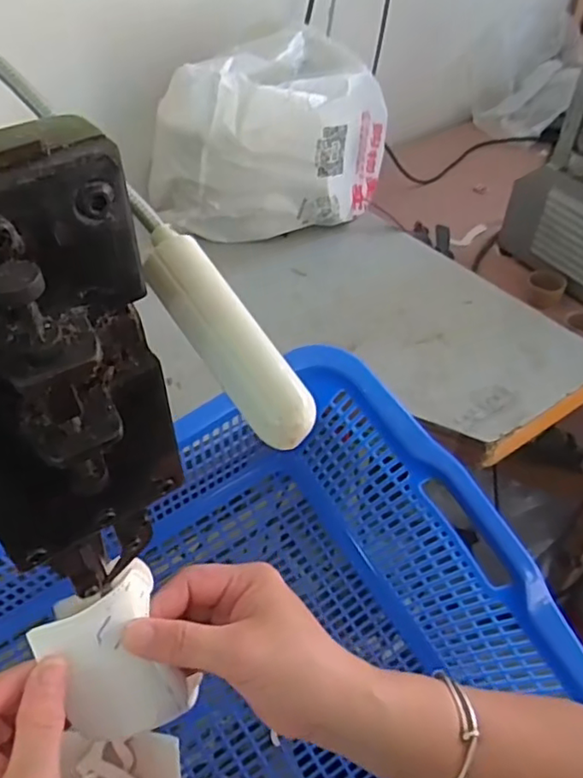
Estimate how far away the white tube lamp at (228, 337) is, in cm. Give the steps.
Edges: (150, 235), (304, 440)
Physical span ≈ 8.8 cm
Span in the image = √((304 - 150)² + (440 - 235)²) = 256 px
Focal length ≈ 620 px
Distance = focal length × physical span / span in the image = 620 × 8.8 / 256 = 21.3 cm
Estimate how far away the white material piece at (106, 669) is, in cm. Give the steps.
Edges: (72, 596), (144, 733)
Physical span ≈ 7.7 cm
Span in the image = √((144 - 72)² + (733 - 596)²) = 155 px
Distance = focal length × physical span / span in the image = 620 × 7.7 / 155 = 30.8 cm
